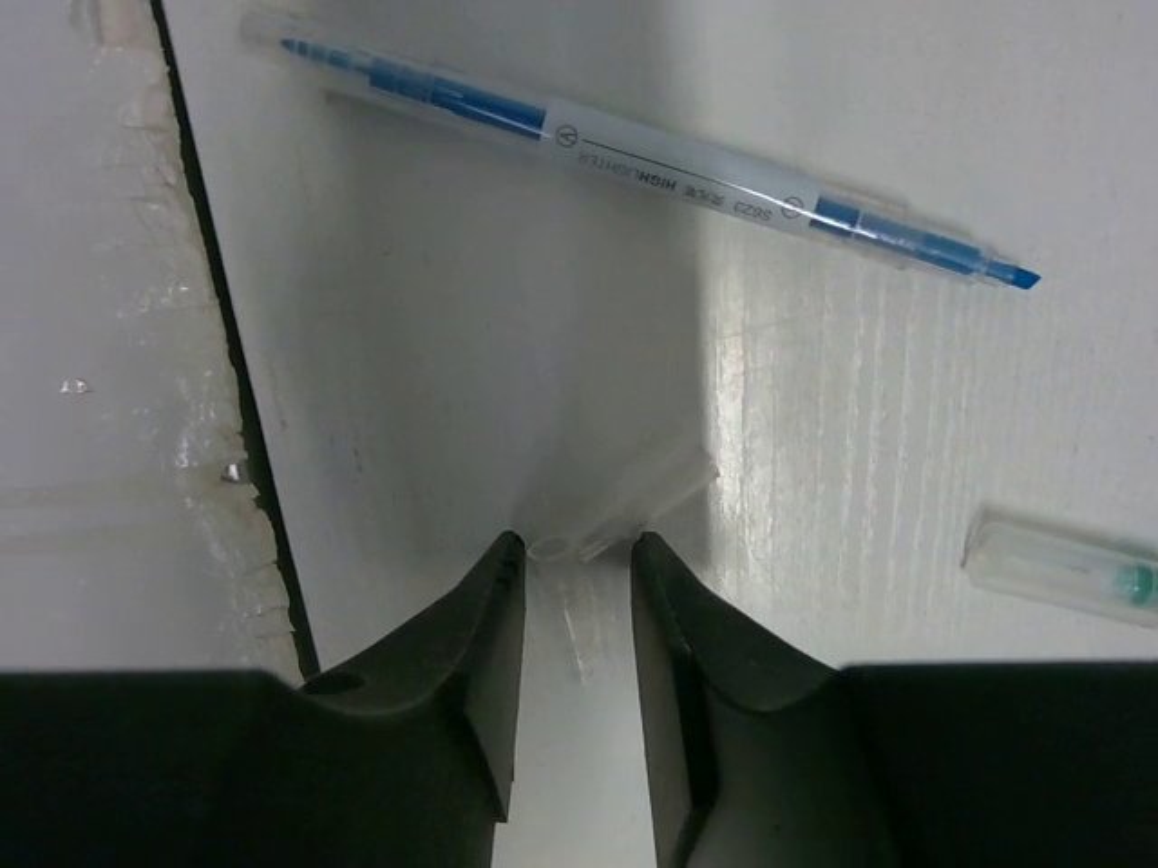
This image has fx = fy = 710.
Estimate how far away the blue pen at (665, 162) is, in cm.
12.5
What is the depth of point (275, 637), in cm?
15.7
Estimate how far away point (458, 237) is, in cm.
13.1
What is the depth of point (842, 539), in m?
0.149
